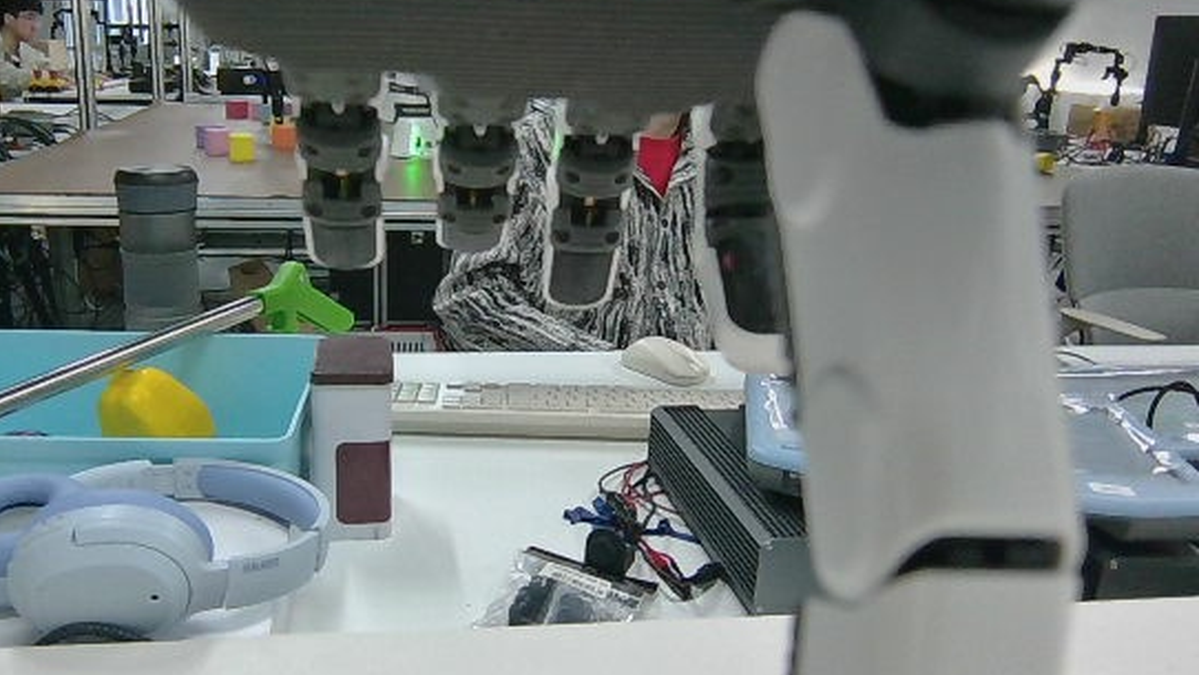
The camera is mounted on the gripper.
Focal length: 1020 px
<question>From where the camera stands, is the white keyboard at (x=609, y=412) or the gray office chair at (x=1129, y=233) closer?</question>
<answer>The white keyboard.</answer>
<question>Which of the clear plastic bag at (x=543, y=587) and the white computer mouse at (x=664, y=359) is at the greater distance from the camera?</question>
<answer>The white computer mouse.</answer>
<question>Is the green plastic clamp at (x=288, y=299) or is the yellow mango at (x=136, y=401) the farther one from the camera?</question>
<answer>The green plastic clamp.</answer>
